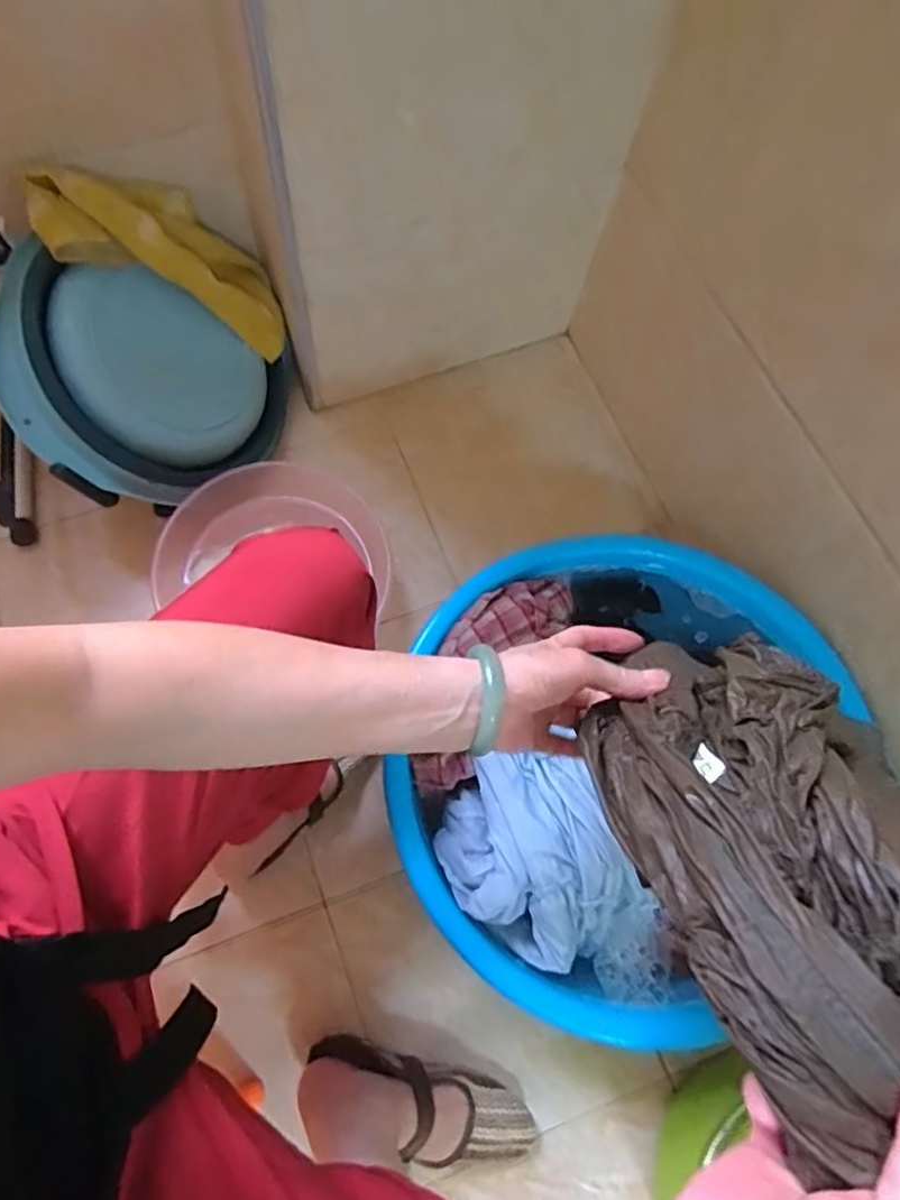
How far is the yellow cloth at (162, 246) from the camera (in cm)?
84.1
